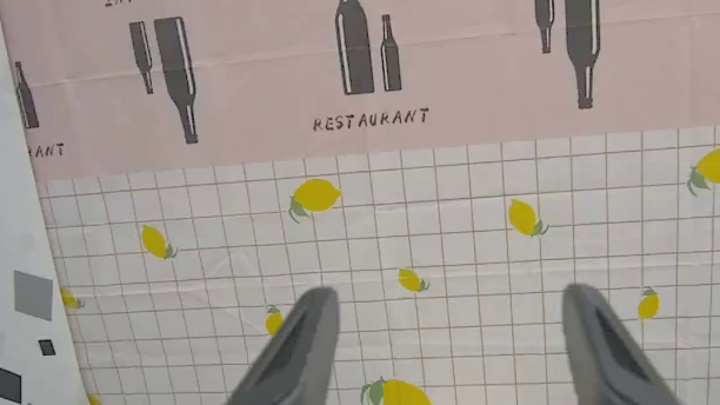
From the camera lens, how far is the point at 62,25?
96.6cm

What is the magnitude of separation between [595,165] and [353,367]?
0.501 meters

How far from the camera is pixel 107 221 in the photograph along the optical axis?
101.1cm

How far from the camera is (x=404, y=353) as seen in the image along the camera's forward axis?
0.930 m

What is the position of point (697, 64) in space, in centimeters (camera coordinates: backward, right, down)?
(-77.0, 46.0, -19.2)

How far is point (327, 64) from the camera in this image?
2.904 ft

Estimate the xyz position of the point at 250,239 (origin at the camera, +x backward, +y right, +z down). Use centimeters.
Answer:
(-95.8, -17.6, 6.1)

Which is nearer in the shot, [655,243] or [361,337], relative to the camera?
[655,243]

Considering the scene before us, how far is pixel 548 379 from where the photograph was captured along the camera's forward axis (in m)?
0.880

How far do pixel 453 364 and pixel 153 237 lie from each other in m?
0.534

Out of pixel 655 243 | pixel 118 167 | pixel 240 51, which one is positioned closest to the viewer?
pixel 655 243

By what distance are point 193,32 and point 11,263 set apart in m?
0.527

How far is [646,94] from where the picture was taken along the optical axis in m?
0.791

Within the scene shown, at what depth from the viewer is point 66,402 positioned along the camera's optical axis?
3.593 ft

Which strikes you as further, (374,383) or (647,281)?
(374,383)

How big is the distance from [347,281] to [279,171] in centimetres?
20.2

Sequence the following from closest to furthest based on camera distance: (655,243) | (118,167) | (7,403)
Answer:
1. (655,243)
2. (118,167)
3. (7,403)

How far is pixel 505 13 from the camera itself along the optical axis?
2.690 feet

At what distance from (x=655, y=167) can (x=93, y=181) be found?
0.877 meters

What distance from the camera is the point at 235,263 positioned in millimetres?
971

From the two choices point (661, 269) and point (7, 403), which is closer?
point (661, 269)

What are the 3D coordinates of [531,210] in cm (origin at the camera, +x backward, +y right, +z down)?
(-84.9, 25.4, 1.0)

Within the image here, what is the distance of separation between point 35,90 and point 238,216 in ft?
1.239
